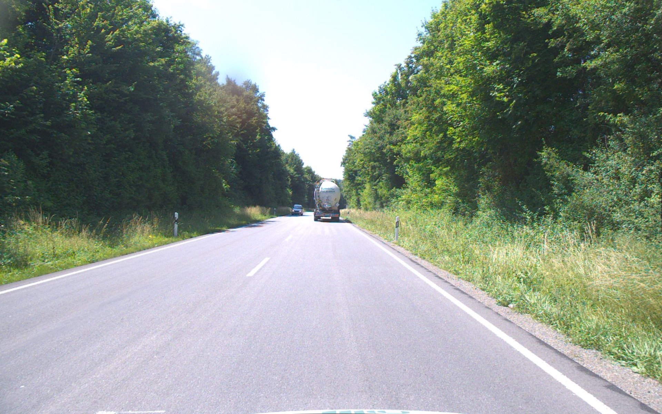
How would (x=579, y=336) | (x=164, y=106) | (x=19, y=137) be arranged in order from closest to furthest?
1. (x=579, y=336)
2. (x=19, y=137)
3. (x=164, y=106)

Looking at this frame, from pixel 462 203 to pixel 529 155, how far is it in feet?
26.7

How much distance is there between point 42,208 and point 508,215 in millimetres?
17531

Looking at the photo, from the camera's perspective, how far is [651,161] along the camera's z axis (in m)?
13.1

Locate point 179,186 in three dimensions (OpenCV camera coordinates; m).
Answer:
(-11.31, -1.15, 40.01)

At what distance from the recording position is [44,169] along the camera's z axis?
21.7 metres

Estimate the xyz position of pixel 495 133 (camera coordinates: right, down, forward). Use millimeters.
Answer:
(5772, -2423, 20241)

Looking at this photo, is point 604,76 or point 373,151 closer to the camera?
point 604,76

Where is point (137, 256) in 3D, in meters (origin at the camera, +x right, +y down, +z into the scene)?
(-5.71, 1.45, 16.00)

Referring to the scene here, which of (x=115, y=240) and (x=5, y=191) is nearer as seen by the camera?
(x=5, y=191)

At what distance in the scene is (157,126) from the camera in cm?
3307

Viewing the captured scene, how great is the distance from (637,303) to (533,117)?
1247 centimetres

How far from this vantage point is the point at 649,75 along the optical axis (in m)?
15.9

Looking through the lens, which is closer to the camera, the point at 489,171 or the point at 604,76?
the point at 604,76

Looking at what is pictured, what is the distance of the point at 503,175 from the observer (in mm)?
26429

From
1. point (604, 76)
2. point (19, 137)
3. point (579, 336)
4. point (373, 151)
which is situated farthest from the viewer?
point (373, 151)

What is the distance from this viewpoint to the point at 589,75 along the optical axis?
53.9 ft

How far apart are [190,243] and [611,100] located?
605 inches

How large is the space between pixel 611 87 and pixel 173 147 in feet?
96.6

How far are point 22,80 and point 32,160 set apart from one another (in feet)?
12.0

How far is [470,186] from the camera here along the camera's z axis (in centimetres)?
2796

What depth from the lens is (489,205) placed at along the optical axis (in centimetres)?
2429

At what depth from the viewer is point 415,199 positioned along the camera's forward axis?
43.1 metres
